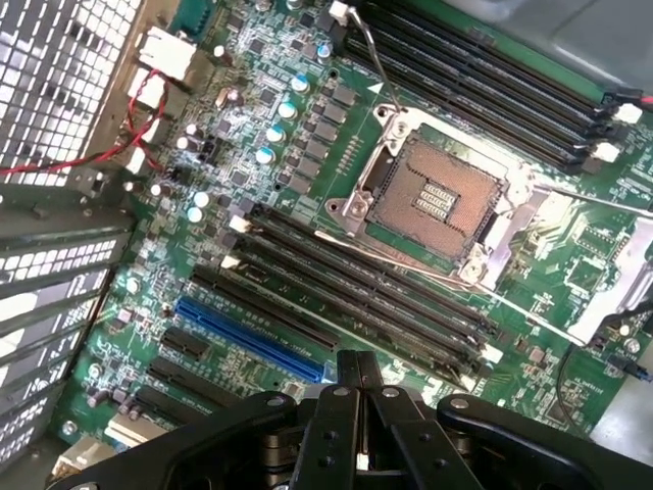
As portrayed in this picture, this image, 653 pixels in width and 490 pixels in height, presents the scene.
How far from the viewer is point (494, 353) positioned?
20.7cm

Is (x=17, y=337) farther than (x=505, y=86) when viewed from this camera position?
No

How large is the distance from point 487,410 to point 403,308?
120 mm

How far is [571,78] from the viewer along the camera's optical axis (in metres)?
0.20

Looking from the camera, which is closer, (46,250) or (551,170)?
(46,250)

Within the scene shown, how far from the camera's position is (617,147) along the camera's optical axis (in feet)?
0.64

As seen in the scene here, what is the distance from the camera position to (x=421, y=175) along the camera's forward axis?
21.3 centimetres

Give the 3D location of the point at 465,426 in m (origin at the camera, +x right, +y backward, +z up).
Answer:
(0.034, -0.098, -0.043)

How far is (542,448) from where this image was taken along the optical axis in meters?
0.08

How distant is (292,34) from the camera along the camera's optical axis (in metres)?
0.21

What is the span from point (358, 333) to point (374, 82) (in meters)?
0.13

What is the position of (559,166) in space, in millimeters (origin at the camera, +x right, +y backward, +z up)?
(121, -207, 43)

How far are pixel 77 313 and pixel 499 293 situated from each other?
0.23 meters

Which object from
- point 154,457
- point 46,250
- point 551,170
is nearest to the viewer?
point 154,457

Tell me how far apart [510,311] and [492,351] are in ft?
0.09

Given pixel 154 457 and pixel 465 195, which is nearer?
pixel 154 457

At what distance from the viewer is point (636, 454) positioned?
0.747ft

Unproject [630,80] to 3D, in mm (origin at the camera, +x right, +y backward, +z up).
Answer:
(147, -192, 82)

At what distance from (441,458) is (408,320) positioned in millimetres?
148

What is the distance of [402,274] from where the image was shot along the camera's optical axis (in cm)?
22.1

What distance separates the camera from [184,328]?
9.21 inches

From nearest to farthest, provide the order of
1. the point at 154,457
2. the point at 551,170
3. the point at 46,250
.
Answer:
the point at 154,457
the point at 46,250
the point at 551,170

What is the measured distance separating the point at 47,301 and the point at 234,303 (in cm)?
8.7
